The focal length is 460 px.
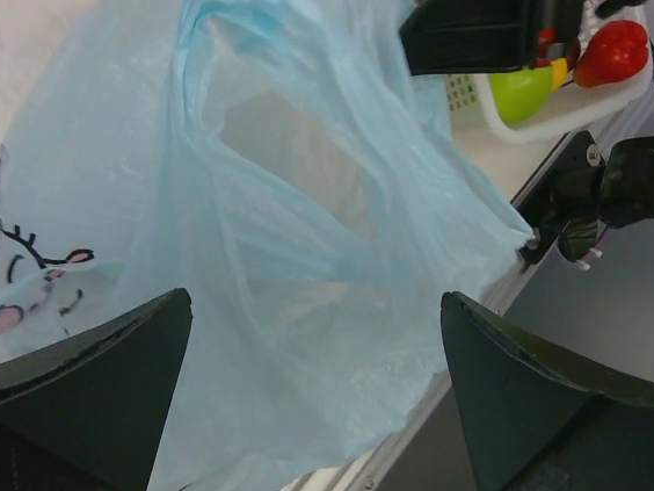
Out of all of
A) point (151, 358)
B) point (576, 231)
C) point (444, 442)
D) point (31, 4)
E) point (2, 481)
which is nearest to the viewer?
point (2, 481)

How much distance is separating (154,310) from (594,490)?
0.103m

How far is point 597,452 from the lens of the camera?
0.201ft

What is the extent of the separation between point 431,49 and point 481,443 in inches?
8.40

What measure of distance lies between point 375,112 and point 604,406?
0.620 feet

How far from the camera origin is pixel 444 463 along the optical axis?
510 millimetres

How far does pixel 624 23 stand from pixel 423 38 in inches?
13.94

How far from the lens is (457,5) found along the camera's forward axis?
233 mm

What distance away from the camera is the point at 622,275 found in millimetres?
650

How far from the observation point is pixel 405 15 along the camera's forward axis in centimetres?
25.0

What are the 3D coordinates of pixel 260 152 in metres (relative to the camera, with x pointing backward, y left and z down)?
(-0.405, 0.059, -0.082)

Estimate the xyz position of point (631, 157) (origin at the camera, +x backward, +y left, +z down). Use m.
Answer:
(-0.465, -0.316, -0.092)

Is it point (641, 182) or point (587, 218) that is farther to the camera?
point (587, 218)

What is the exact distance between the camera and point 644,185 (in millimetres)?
448

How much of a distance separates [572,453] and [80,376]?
0.086 meters

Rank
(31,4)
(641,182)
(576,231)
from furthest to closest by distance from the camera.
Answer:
(576,231) → (641,182) → (31,4)

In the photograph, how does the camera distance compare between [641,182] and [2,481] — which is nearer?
[2,481]

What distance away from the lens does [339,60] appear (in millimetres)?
227

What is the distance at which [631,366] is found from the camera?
2.182 ft

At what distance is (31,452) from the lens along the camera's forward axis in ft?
0.238

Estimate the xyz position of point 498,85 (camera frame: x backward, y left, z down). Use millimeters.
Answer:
(-398, -151, -141)

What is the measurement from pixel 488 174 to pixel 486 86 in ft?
0.528

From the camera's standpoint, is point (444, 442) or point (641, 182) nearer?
point (641, 182)
